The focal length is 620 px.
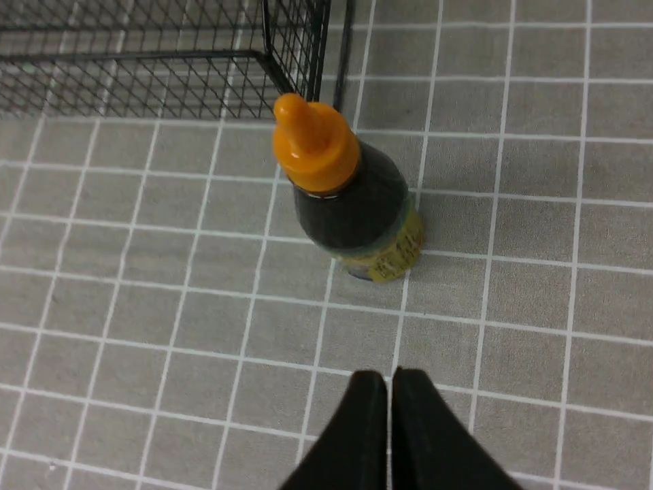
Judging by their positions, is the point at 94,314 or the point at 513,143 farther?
the point at 94,314

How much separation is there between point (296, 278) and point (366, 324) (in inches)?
2.19

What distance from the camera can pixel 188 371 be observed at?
39.9cm

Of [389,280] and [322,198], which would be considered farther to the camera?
[389,280]

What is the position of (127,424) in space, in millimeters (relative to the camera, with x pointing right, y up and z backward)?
(-126, -114, -400)

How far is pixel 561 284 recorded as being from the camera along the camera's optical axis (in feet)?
1.160

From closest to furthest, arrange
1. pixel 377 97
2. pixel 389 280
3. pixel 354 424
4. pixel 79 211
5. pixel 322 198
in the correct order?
pixel 354 424 < pixel 322 198 < pixel 389 280 < pixel 377 97 < pixel 79 211

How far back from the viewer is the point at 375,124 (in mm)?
415

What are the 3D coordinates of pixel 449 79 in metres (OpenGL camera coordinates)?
(0.082, 0.111, -0.410)

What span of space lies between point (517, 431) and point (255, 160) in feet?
0.796

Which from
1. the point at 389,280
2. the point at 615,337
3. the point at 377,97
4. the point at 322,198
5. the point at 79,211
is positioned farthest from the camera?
the point at 79,211

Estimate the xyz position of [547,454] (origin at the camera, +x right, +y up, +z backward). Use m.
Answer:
(0.121, -0.115, -0.331)

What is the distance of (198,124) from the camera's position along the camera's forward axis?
450 millimetres

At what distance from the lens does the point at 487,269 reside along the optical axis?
36.7 cm

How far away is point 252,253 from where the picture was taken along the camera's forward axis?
41.0 cm

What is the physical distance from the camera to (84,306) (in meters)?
0.431

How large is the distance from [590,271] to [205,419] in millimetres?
249

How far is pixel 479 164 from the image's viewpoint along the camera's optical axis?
38.8 cm

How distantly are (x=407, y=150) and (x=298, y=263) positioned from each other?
102 mm

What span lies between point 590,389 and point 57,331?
342 mm

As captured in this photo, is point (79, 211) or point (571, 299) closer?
point (571, 299)

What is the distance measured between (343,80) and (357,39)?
0.033 m

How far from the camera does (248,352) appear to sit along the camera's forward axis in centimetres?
39.2
